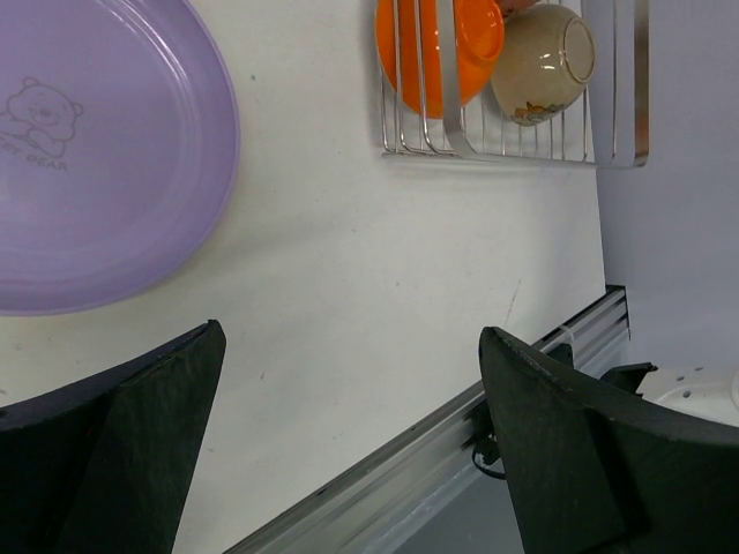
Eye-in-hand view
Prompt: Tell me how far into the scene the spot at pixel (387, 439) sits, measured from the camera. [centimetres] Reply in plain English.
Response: The spot at pixel (387, 439) lies at roughly 41.3 cm from the camera.

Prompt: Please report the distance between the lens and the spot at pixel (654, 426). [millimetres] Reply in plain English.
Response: The spot at pixel (654, 426) appears at a camera distance of 68 mm.

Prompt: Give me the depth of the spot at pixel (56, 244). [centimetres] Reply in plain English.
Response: From where the picture was taken, the spot at pixel (56, 244) is about 23.7 cm away.

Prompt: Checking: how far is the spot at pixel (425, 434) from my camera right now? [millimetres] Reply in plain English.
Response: Looking through the camera, the spot at pixel (425, 434) is about 441 mm away.

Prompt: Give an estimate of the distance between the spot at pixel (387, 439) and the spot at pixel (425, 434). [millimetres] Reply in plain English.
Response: The real-world distance between the spot at pixel (387, 439) and the spot at pixel (425, 434) is approximately 48 mm.

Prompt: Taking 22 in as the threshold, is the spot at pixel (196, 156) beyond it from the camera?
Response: no

